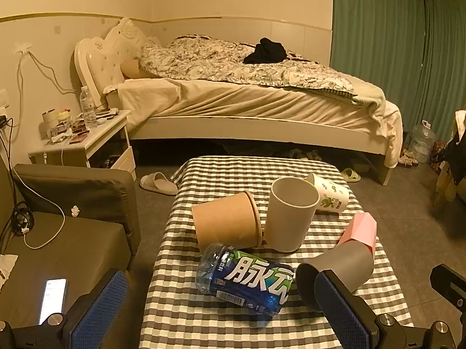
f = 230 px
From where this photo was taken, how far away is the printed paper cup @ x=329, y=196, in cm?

38.6 cm.

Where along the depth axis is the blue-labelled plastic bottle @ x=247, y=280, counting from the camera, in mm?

245 mm.

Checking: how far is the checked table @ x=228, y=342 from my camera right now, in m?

0.242 m.

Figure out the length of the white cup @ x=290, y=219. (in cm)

11.6 cm.

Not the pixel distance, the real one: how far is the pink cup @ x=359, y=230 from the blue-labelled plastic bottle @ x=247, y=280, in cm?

19.6 cm.

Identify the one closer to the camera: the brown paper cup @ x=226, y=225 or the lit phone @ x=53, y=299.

The brown paper cup.

